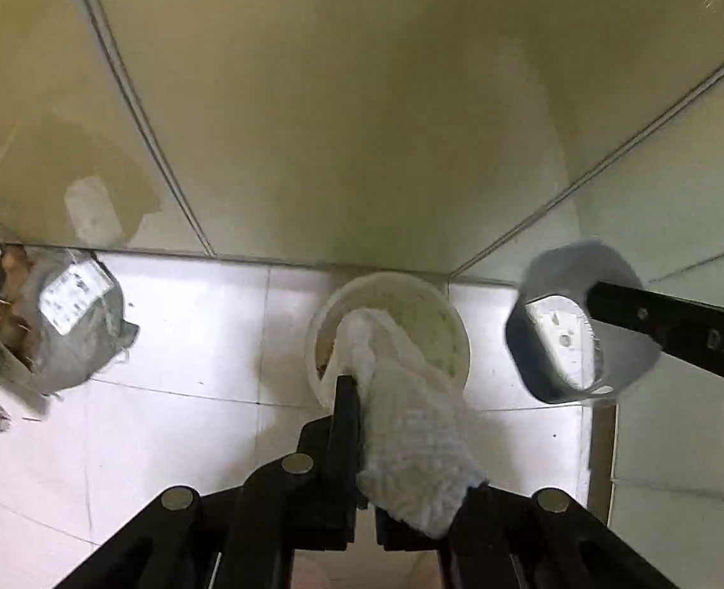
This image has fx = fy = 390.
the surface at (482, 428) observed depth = 572 millimeters
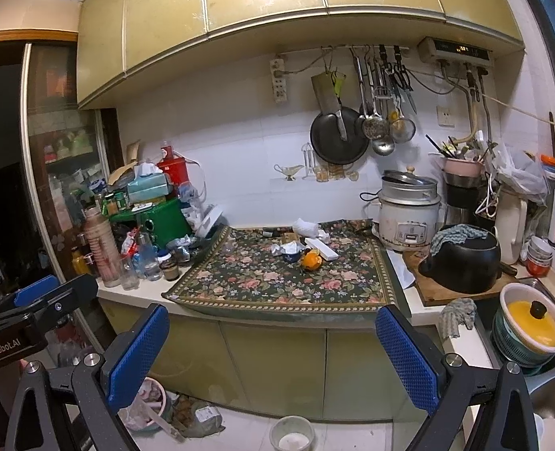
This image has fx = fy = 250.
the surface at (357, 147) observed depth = 911 millimeters
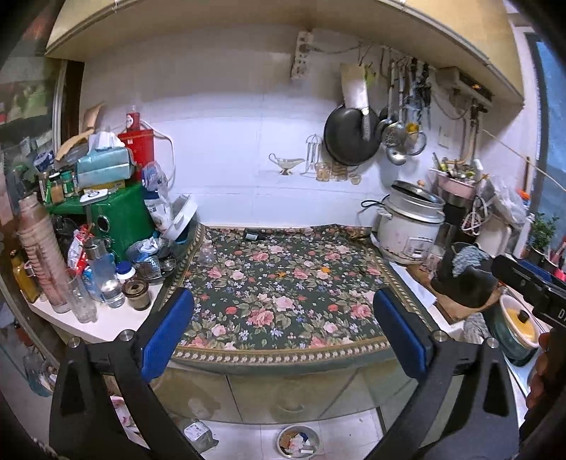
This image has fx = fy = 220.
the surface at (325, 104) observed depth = 673 millimeters
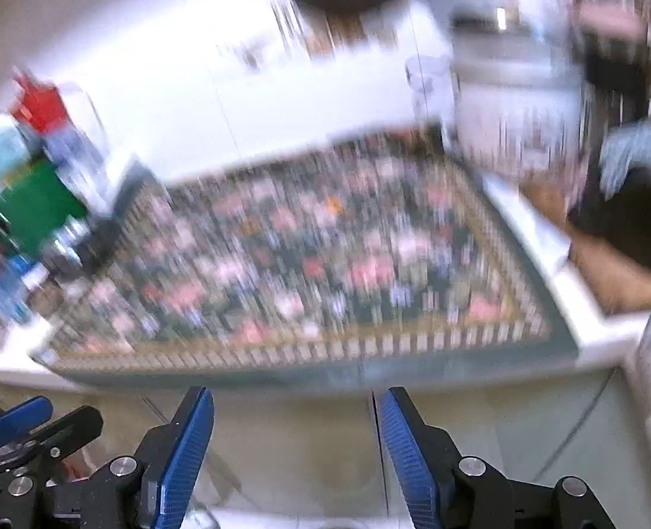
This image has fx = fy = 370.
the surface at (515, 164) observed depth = 521 millimeters
